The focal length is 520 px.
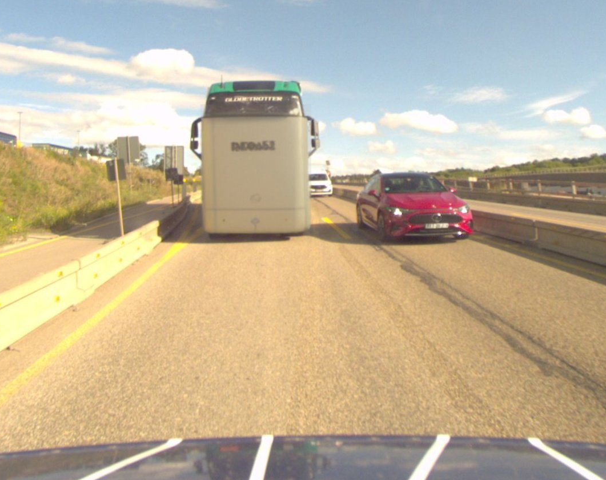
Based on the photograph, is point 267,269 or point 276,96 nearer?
point 267,269

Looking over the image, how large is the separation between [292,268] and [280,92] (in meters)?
5.24

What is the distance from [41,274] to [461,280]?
6.97m

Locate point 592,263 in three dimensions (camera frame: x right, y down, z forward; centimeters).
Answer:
(431, 30, 828)

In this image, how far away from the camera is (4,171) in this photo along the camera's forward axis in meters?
24.2

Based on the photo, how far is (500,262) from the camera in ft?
30.2

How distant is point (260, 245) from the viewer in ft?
39.0

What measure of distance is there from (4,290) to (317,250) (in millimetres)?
5906

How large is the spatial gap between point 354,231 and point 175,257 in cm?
535

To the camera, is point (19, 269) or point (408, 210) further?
point (408, 210)

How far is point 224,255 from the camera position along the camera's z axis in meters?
10.7

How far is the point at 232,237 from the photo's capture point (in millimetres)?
13594

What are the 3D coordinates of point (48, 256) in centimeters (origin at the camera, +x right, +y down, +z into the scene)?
(-563, 34, 1113)

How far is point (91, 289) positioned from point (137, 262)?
2.60 metres

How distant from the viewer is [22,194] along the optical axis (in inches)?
890

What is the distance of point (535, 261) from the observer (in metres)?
9.25

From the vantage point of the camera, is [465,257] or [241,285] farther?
[465,257]

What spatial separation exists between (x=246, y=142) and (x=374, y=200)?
3.62m

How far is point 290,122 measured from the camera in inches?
487

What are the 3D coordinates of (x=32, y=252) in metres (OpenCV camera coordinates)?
(-6.31, 0.26, 11.72)

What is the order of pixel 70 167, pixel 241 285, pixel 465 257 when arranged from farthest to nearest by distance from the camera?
1. pixel 70 167
2. pixel 465 257
3. pixel 241 285

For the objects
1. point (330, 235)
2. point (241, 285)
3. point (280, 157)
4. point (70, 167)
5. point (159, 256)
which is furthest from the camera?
point (70, 167)

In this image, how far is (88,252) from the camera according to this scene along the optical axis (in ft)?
37.5
